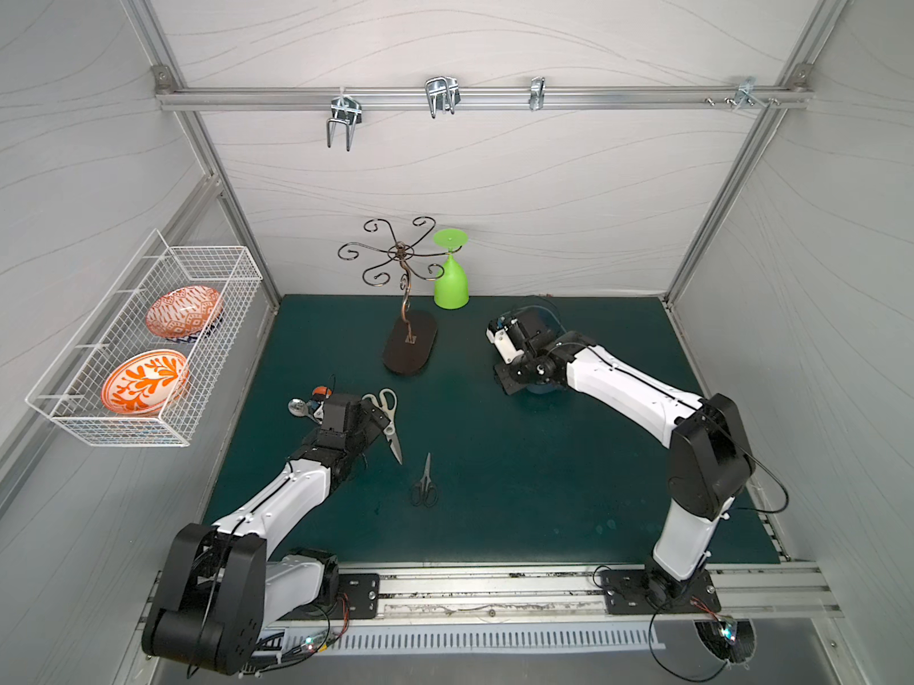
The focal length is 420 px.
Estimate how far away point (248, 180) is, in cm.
97.2
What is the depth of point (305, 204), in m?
1.03
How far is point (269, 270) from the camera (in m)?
1.18
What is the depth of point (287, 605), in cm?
55.9
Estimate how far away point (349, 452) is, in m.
0.69
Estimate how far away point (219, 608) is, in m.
0.41
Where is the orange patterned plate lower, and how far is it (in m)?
(159, 378), 0.653 m
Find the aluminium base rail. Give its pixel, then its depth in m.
(410, 595), 0.764 m
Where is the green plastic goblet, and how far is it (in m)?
(450, 282), 0.945 m
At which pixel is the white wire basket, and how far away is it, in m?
(156, 344), 0.719 m
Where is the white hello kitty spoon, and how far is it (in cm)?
(299, 409), 98.2 cm
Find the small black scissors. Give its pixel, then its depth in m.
(423, 491), 0.872 m
